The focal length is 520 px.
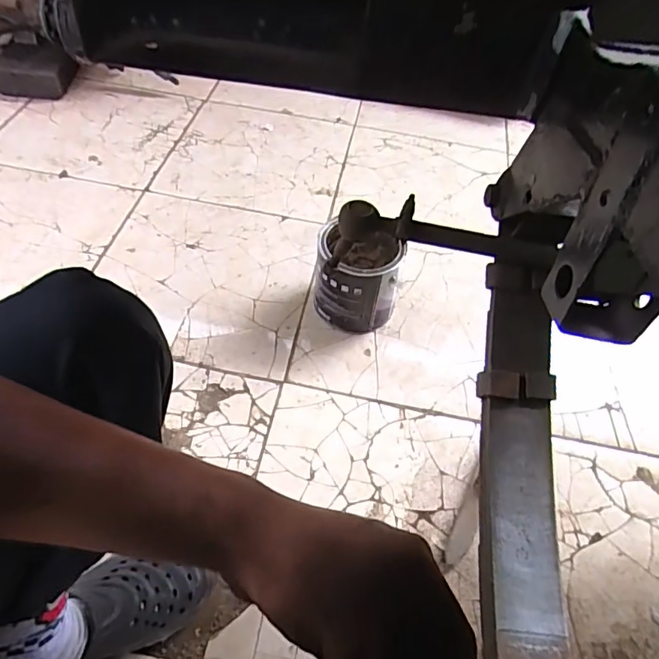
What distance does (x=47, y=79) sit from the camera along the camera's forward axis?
1212 mm

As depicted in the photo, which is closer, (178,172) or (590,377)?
(590,377)

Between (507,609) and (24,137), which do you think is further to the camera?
(24,137)

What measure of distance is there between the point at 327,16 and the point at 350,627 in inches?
19.01

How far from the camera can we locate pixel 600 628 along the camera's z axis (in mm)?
665

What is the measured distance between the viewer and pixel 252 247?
1.050m

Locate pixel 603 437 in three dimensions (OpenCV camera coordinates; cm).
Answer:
(45.1, 17.8, 85.3)

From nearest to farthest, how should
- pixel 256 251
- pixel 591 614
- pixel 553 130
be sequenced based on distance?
pixel 553 130, pixel 591 614, pixel 256 251

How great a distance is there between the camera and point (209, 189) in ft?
3.718

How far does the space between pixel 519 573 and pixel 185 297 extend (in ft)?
2.316

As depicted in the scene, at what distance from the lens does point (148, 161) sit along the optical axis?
117.5cm

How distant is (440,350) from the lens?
0.924 meters

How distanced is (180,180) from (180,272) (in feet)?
0.932

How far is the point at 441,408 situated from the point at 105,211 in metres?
0.790

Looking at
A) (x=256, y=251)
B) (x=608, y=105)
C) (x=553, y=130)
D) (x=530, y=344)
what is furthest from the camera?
(x=256, y=251)

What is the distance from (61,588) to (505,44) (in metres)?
0.624

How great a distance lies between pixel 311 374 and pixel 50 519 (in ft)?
2.098

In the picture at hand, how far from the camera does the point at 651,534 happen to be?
741mm

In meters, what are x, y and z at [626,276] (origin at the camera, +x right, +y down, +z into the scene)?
(0.198, -0.035, 0.346)

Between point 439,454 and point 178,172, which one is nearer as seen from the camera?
point 439,454

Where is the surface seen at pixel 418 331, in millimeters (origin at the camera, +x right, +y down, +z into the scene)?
(163, 3, 949)

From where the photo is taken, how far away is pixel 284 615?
0.761ft

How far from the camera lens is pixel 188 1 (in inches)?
17.85
